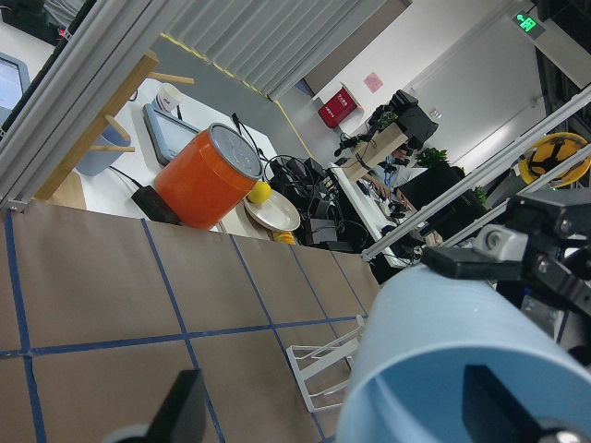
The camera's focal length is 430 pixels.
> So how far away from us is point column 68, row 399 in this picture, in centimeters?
About 49.8 cm from the camera.
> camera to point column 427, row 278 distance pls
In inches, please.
Around 6.6 in.
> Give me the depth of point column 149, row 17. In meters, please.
I'd estimate 0.452 m.
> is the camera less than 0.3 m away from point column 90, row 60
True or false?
false
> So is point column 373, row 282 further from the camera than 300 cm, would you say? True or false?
false
